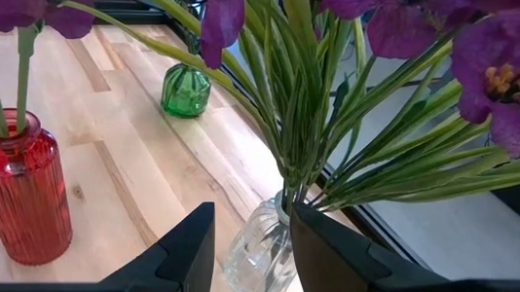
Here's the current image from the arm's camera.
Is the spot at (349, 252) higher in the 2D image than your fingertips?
no
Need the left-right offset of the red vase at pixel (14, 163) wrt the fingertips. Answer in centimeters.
14.8 to the left
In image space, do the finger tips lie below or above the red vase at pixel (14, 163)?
below
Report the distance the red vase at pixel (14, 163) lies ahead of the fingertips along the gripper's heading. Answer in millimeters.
91
